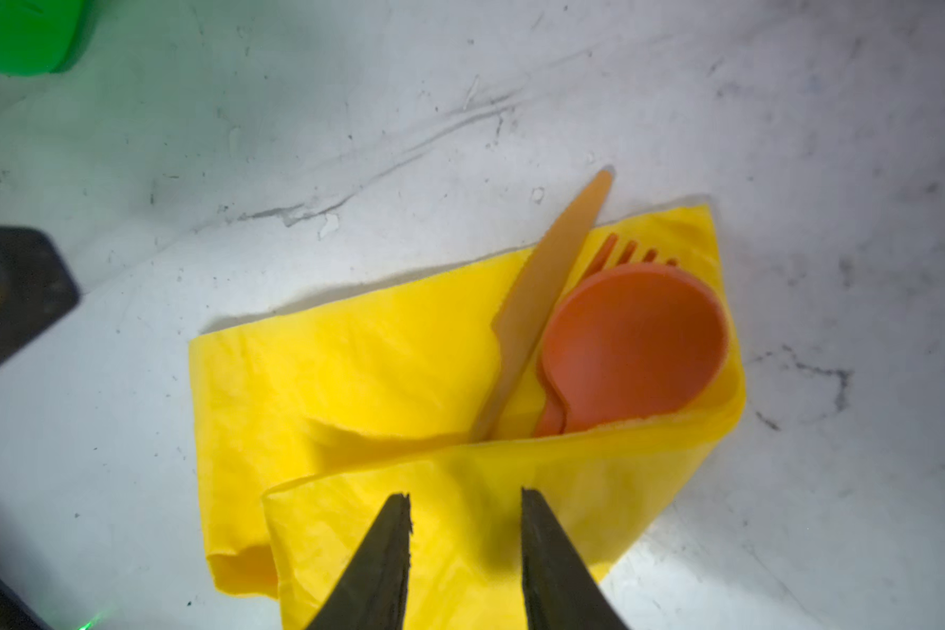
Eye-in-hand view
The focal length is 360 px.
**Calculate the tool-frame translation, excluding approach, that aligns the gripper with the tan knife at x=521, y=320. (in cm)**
right 2.0 cm, up 3.5 cm

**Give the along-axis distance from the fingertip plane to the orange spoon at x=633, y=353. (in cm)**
1.5 cm

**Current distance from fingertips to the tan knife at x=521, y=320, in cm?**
5.3 cm

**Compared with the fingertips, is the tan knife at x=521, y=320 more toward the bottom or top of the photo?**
top

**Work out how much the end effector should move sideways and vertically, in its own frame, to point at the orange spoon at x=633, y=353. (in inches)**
right 1.8 in, up 1.4 in

